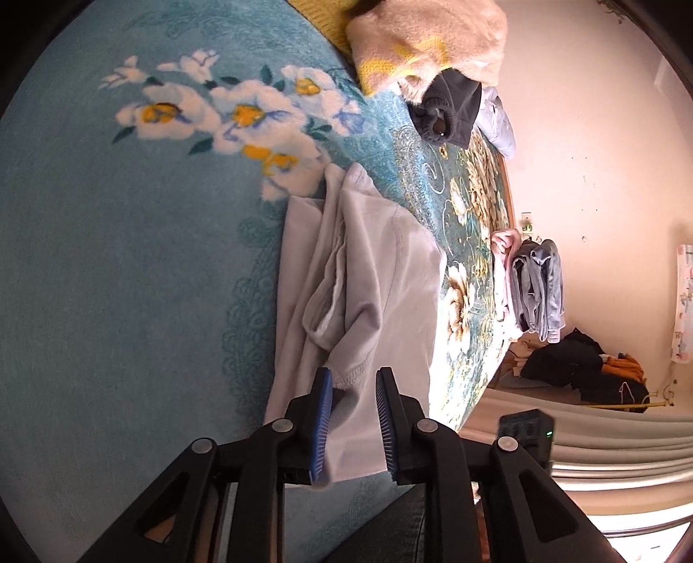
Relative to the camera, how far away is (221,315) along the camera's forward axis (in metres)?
0.143

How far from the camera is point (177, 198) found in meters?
0.118

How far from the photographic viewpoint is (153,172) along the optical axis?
0.104m

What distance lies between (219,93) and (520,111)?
2523 mm

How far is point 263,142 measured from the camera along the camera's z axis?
156 millimetres

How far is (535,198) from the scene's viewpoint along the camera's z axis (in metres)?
1.620

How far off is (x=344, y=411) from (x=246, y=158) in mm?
174

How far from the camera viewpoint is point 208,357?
0.137m

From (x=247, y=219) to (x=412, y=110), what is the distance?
0.312 metres

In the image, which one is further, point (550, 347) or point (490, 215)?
point (550, 347)

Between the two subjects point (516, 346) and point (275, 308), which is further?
point (516, 346)

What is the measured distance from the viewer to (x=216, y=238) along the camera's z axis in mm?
139

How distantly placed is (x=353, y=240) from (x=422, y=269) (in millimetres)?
96

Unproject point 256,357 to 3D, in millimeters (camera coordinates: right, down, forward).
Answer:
(-60, 33, 161)

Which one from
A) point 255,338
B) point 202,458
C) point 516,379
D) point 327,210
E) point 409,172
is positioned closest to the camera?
point 202,458

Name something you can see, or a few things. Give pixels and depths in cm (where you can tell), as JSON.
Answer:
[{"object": "dark garment", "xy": [450, 113], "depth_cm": 27.1}, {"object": "teal floral blanket", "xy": [108, 259]}, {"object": "pale grey shirt", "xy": [381, 277]}]

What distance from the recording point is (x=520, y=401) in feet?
4.034

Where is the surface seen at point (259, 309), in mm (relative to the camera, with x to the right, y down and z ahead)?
(-58, 3, 162)
